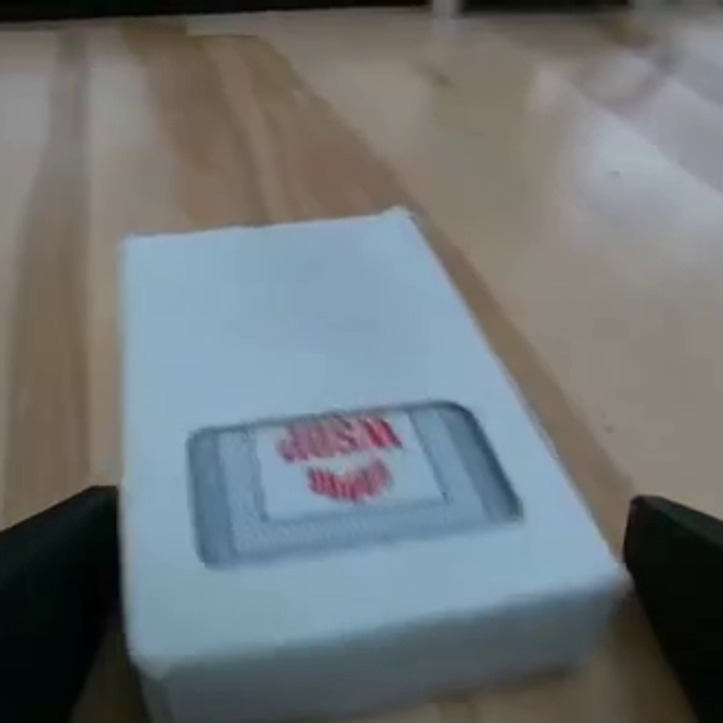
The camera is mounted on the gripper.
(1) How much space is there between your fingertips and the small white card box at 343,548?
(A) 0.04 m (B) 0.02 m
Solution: (B)
